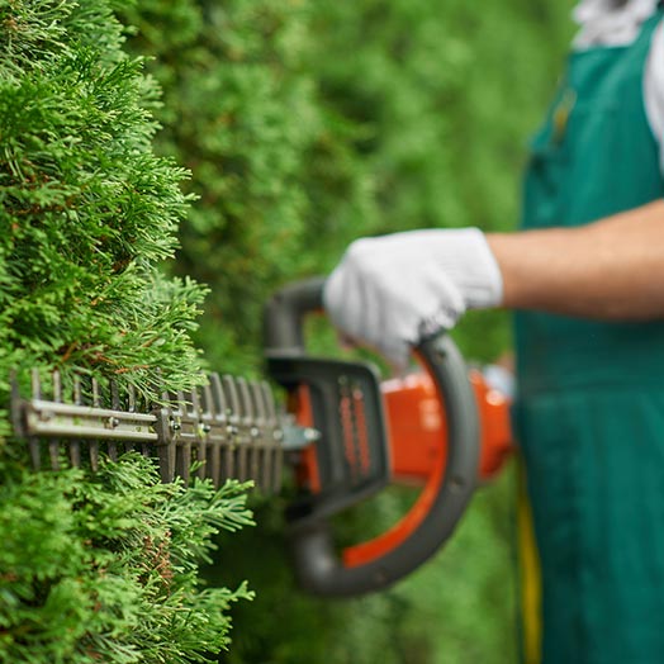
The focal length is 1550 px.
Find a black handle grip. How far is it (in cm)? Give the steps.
Position in the image: (446, 492)
Edge pixels: (322, 279), (393, 581)
Size in the image = sqrt((393 - 322)^2 + (581 - 279)^2) = 310 px
Actual size ≈ 22.9 cm
Depth = focal length * actual size / size in the image = 1550 * 22.9 / 310 = 114.5 cm
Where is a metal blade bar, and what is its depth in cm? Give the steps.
Position in the image: (161, 430)
Edge pixels: (12, 412), (290, 445)
Size in the image = sqrt((290 - 12)^2 + (445 - 412)^2) = 280 px
Actual size ≈ 15.7 cm
Depth = focal length * actual size / size in the image = 1550 * 15.7 / 280 = 86.9 cm
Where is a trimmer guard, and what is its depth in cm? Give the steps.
Position in the image: (341, 425)
Edge pixels: (325, 359), (349, 506)
Size in the image = sqrt((349 - 325)^2 + (506 - 359)^2) = 149 px
Actual size ≈ 11.1 cm
Depth = focal length * actual size / size in the image = 1550 * 11.1 / 149 = 115.5 cm
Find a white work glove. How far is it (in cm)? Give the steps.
Position in the image: (411, 287)
Edge pixels: (327, 312), (494, 260)
Size in the image = sqrt((494 - 327)^2 + (312 - 260)^2) = 175 px
Actual size ≈ 12.5 cm
Depth = focal length * actual size / size in the image = 1550 * 12.5 / 175 = 110.7 cm
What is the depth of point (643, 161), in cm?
116.9
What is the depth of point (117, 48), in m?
0.898
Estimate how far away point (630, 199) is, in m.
1.180
